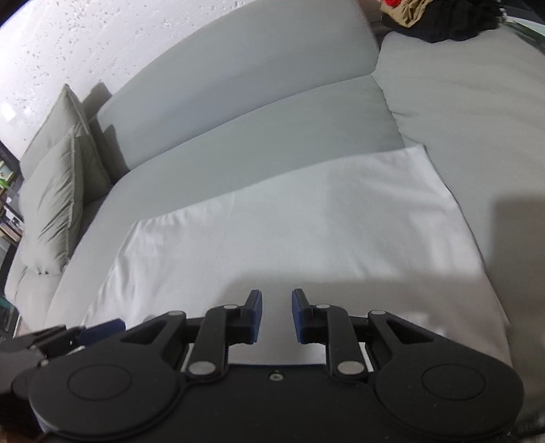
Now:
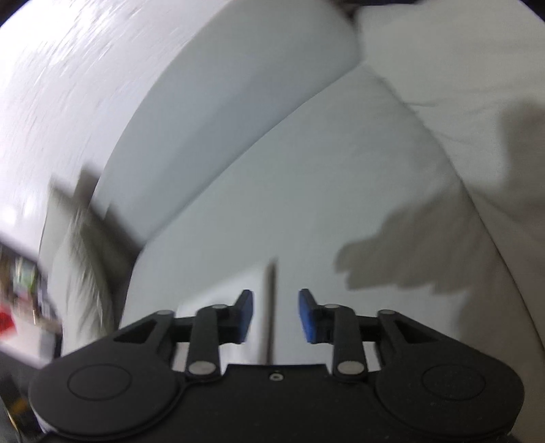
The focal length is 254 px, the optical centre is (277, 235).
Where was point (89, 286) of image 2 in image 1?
[66, 193]
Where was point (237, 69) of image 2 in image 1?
[269, 44]
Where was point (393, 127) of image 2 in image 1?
[373, 123]
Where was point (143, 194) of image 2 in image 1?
[144, 124]
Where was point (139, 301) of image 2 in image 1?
[110, 216]
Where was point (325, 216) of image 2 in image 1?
[299, 167]
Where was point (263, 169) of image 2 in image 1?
[260, 128]
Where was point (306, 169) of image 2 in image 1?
[295, 135]
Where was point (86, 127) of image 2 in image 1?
[114, 49]
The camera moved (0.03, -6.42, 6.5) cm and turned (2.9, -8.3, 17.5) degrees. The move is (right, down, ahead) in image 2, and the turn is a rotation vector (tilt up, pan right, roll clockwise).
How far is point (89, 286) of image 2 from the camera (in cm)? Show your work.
Match in image 1: (66, 193)
Lens distortion: too large to triangulate
Estimated depth ~ 60.6 cm
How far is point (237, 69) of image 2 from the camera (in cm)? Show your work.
Match in image 1: (269, 44)
Lens distortion: too large to triangulate
Estimated depth ~ 39.5 cm
